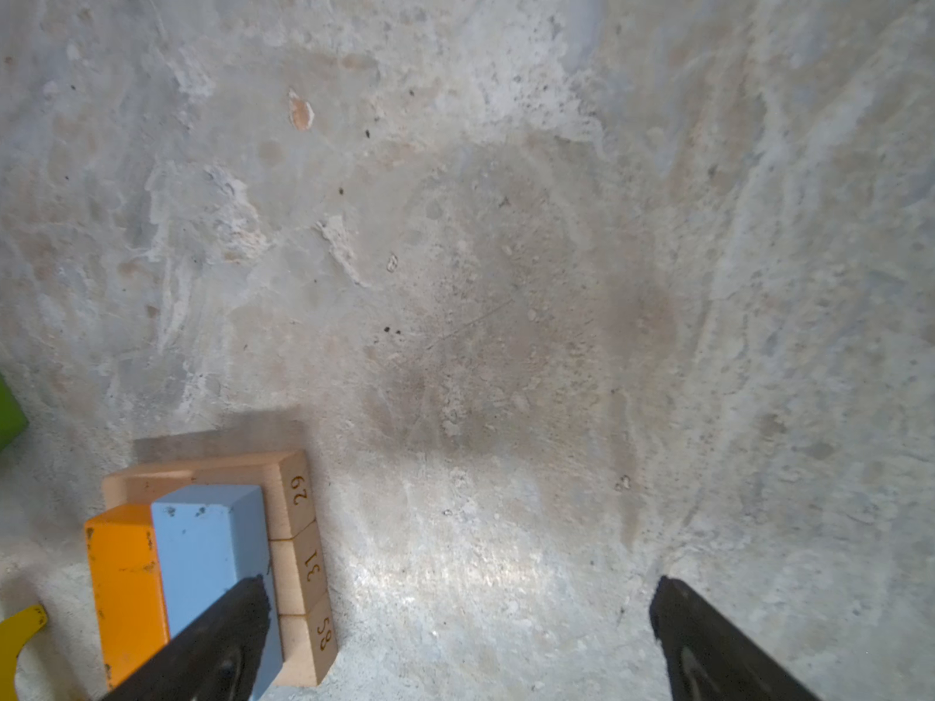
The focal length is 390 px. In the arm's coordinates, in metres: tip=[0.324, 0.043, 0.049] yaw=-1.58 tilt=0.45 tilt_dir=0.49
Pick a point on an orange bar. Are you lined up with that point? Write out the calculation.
Orange bar: pixel (121, 531)
Going straight down, the gripper lands at: (479, 530)
Offset right in the image ~ -0.111 m
Offset up in the image ~ 0.002 m
Image right, in the arm's axes = (cos(yaw), sin(yaw)) = (cos(-1.58), sin(-1.58)) = (-0.009, -1.000)
Image up, in the arm's axes = (-sin(yaw), cos(yaw)) = (1.000, -0.009)
Move = offset right * image right + offset up * image up = -0.111 * (-0.009, -1.000) + 0.002 * (1.000, -0.009) = (0.003, 0.111) m
New position = tip + move = (0.324, 0.043) + (0.003, 0.111) = (0.327, 0.154) m
Distance to move = sqrt(0.003**2 + 0.111**2) = 0.111 m
Lined up (within 0.02 m)? 0.111 >= 0.02, so no
